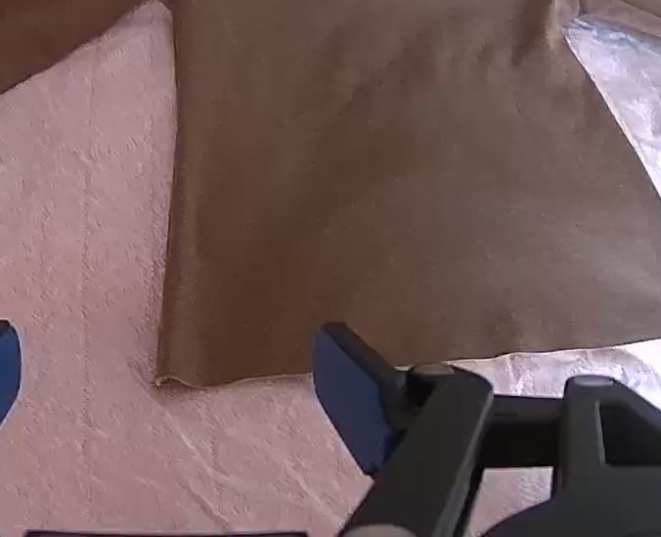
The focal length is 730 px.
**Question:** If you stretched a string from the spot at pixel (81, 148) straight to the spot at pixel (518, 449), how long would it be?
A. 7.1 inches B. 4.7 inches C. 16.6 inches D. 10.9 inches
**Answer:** C

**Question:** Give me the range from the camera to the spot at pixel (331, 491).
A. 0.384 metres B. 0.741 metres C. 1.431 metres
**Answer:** A

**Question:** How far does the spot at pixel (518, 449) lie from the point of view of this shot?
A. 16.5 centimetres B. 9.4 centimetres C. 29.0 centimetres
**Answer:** B

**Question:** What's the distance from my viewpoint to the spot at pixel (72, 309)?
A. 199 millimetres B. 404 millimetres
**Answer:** B

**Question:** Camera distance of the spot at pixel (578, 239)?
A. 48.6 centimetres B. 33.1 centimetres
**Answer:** A

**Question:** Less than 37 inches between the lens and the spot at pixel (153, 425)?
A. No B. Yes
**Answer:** B

